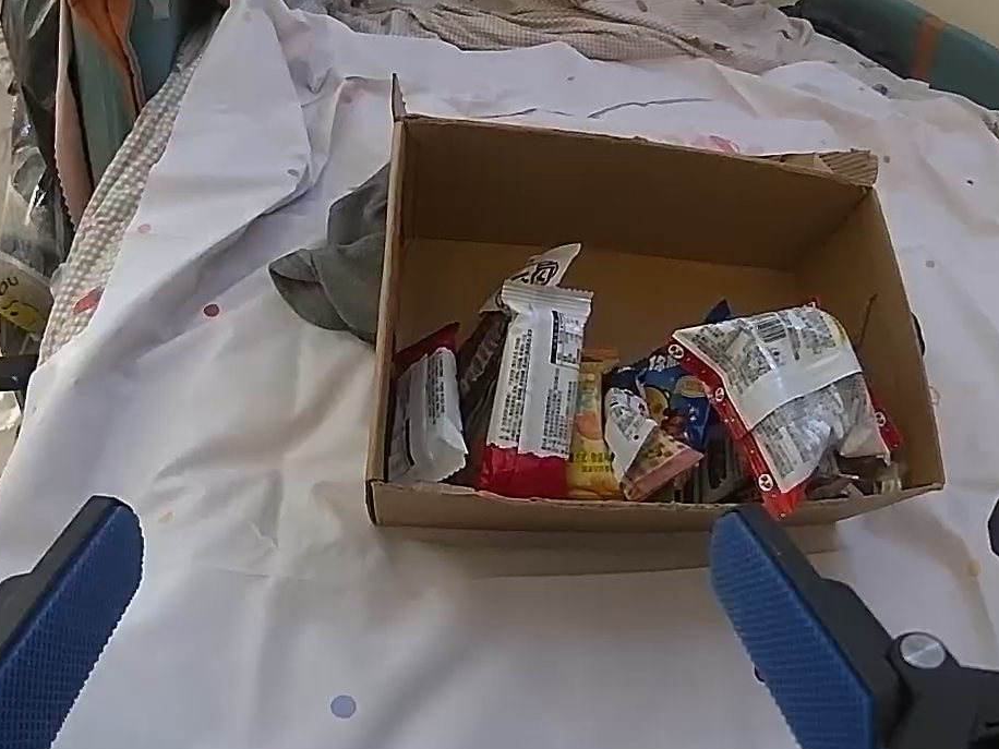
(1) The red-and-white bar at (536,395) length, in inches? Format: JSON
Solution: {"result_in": 4}
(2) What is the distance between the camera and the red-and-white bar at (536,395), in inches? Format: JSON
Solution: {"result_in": 11}
